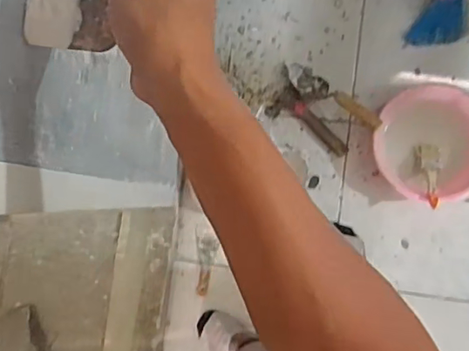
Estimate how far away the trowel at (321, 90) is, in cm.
132.1
